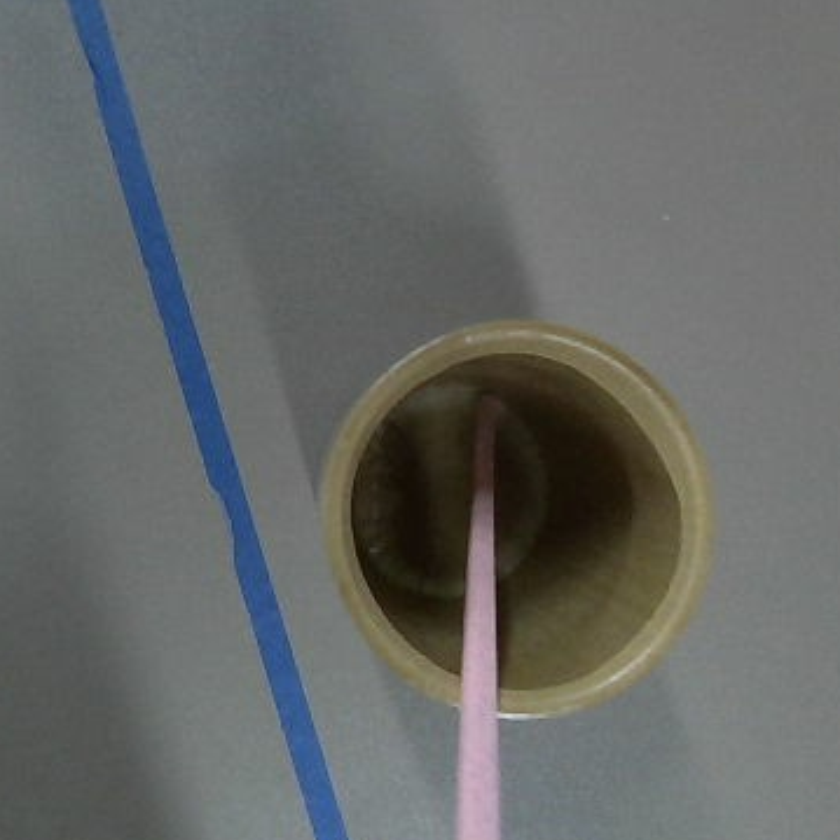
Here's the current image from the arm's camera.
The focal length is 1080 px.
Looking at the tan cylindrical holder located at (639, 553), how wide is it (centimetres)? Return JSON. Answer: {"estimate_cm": 8.0}
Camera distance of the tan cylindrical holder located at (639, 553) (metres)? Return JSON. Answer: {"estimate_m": 0.254}
